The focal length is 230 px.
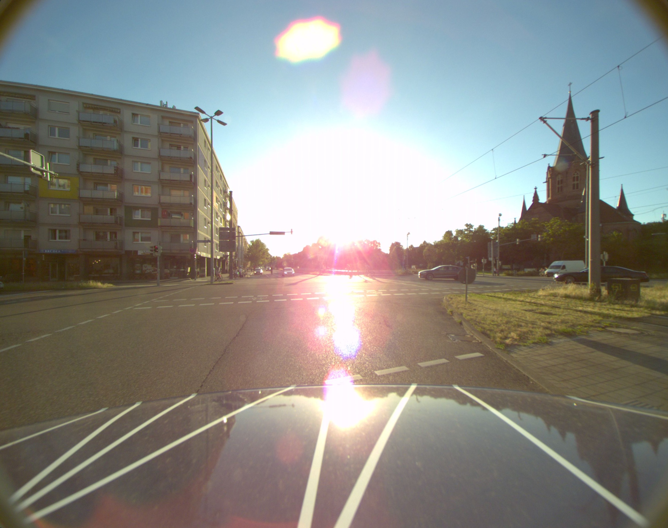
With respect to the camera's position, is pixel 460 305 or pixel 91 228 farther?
pixel 91 228

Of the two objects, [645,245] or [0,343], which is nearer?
[0,343]

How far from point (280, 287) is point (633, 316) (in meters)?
15.9

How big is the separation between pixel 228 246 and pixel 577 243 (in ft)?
243

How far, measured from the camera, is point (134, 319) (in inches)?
291

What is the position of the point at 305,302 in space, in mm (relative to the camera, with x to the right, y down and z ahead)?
(-1280, 1520, 10035)

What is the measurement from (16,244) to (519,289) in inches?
1759

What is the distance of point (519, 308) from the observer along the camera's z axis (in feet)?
26.3

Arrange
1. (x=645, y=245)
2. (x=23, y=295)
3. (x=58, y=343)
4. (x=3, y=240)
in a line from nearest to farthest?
(x=58, y=343), (x=23, y=295), (x=3, y=240), (x=645, y=245)

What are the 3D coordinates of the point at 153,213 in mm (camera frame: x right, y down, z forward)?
(-21865, -6334, 28184)

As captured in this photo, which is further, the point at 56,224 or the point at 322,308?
the point at 56,224

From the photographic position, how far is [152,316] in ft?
25.4

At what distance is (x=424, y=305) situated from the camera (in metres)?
8.92

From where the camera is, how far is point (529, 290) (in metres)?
12.3

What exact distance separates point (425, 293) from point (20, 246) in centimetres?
3898

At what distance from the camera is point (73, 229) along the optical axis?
1023 inches

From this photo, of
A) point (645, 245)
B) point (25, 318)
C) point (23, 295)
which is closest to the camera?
point (25, 318)

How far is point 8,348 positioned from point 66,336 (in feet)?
2.70

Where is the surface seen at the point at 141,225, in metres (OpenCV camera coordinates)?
(-23.01, -4.83, 27.87)

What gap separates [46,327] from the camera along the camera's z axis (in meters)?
6.62

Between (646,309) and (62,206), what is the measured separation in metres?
44.9

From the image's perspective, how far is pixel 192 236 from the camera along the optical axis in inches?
1177

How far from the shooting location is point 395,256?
6926cm
